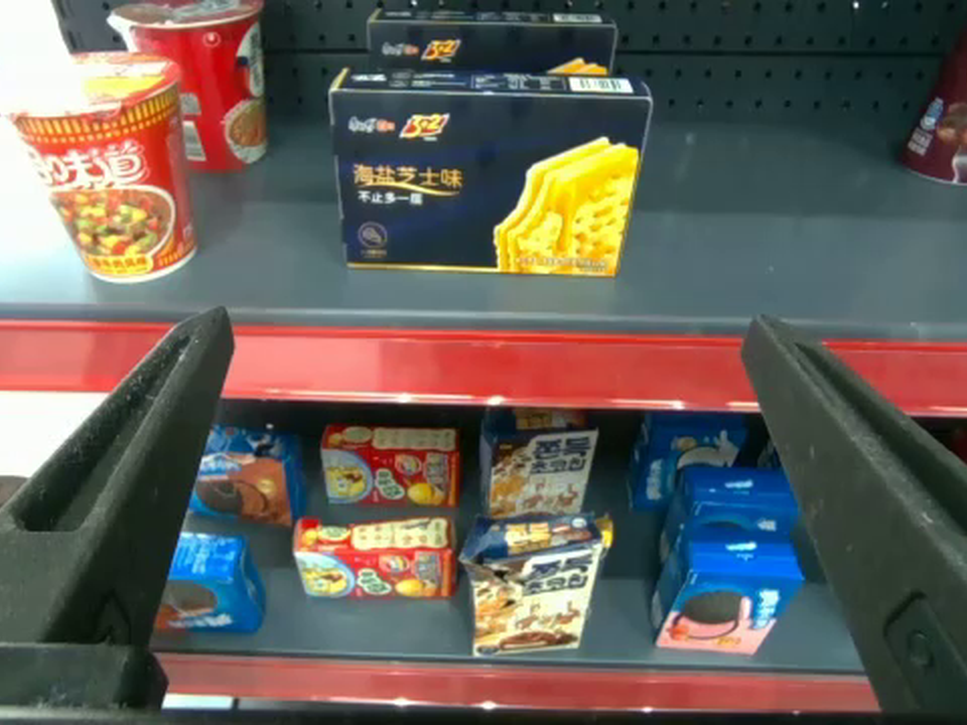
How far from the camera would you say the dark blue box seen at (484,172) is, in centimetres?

roughly 34.6 centimetres

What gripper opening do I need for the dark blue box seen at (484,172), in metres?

roughly 0.102 metres

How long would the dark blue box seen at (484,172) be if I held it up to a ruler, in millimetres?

roughly 153 millimetres

